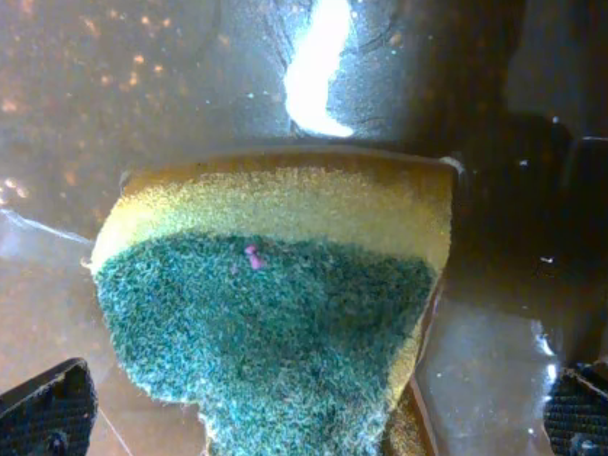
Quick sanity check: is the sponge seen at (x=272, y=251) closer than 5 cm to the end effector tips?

yes

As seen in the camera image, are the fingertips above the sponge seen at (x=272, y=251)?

no

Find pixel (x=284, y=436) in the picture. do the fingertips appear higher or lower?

higher

